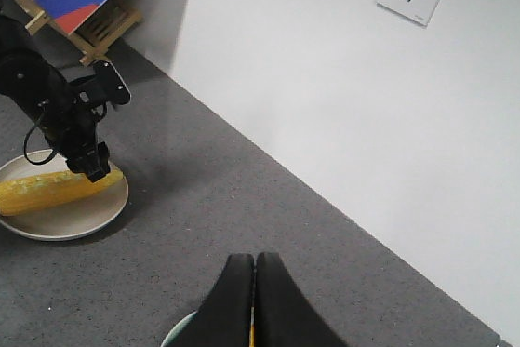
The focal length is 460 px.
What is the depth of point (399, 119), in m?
0.716
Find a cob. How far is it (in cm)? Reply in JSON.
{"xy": [16, 196], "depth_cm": 64.6}
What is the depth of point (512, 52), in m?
0.580
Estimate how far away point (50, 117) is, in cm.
53.3
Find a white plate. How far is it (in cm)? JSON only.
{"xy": [80, 219], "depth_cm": 68.0}
